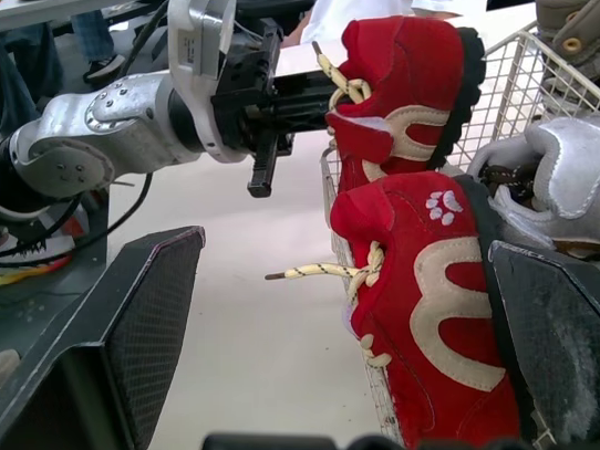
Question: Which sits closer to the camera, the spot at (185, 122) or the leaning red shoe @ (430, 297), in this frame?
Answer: leaning red shoe @ (430, 297)

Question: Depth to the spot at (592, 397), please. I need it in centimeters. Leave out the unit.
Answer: 6.4

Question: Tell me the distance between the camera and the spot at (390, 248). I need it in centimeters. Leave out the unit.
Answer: 18.9

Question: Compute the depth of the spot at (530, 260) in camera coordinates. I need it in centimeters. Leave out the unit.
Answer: 8.4

